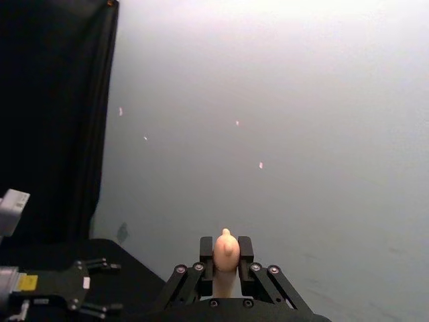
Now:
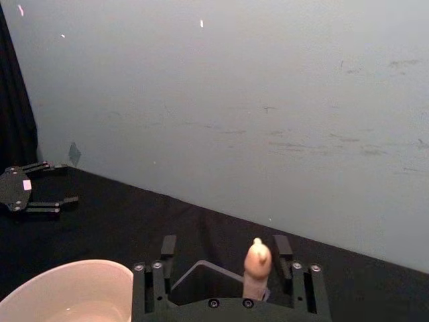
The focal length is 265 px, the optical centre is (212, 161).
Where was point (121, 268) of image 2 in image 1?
out of view
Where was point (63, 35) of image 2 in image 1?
[145, 138]
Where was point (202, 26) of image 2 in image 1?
[260, 166]
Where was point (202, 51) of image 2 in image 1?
[257, 186]
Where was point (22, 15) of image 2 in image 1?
[120, 115]
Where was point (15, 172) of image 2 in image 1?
[80, 266]
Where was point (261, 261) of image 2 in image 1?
moved
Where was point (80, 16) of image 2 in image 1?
[162, 129]
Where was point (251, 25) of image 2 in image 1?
[304, 178]
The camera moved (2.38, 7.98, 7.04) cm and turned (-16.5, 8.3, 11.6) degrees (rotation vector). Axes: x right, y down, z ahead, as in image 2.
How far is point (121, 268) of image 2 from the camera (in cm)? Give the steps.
Same point in image 1: out of view, so can't triangulate
Depth by eye: about 28.3 cm
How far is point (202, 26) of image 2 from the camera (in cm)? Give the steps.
Same point in image 1: (260, 166)
Lens distortion: small
Without the rotation = (260, 166) rotated by (16.5, -8.3, -11.6) degrees = (214, 83)
Shift in y = 83 - 26 = 57 px
Pixels from centre = 83 - 161 = -78 px
Depth = (focal length * move down - pixels from centre * move ahead) / shift = (265 * 7.98 - (-78) * 7.04) / 57 = (2114.7 - (-549.12)) / 57 = 2663.82 / 57 = 46.7 cm
